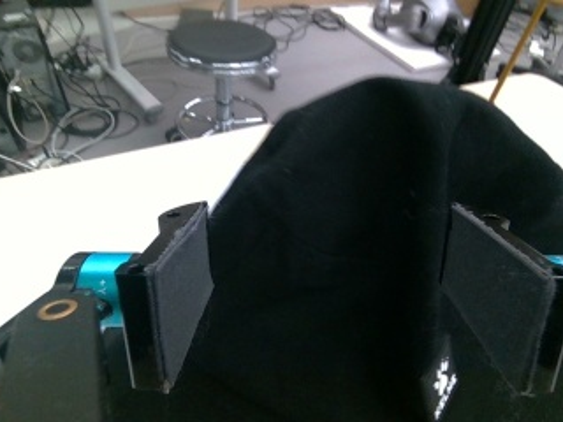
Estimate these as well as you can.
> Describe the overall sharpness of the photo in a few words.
Slightly soft and grainy
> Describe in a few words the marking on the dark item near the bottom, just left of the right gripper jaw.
Small patch of white print
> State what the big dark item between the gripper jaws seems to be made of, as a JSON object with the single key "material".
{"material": "fabric"}
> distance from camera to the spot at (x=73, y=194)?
Estimated at 0.320 meters.
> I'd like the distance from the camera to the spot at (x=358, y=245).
The depth is 0.159 meters.
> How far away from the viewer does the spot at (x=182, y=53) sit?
The camera is 1.010 meters from the spot at (x=182, y=53).
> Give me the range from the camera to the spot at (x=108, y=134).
1.397 meters.
